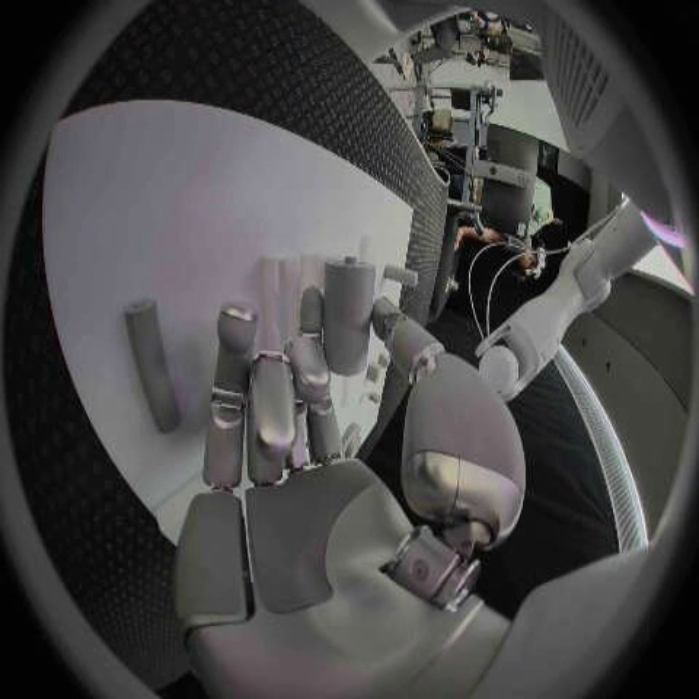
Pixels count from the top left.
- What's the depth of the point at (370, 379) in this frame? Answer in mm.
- 280 mm
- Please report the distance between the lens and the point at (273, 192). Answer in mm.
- 98 mm
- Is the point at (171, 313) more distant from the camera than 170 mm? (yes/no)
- No
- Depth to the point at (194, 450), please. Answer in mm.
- 96 mm
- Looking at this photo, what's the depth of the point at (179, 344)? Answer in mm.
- 79 mm
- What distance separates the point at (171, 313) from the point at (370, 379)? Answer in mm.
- 246 mm
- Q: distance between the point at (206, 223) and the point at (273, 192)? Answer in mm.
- 43 mm
